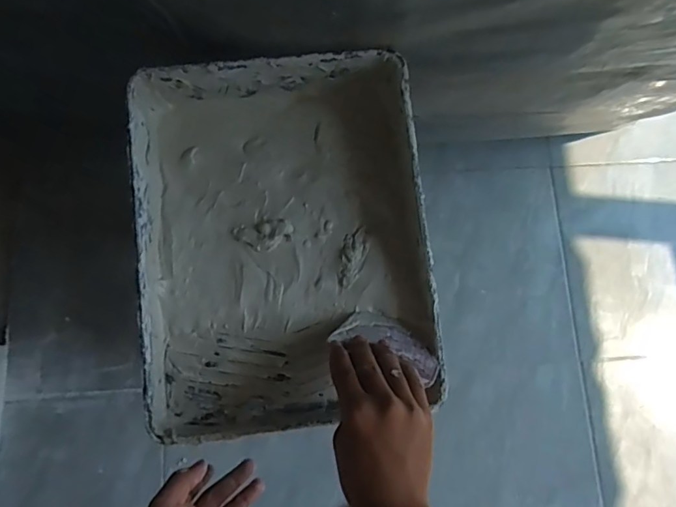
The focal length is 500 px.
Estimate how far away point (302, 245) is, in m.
0.454
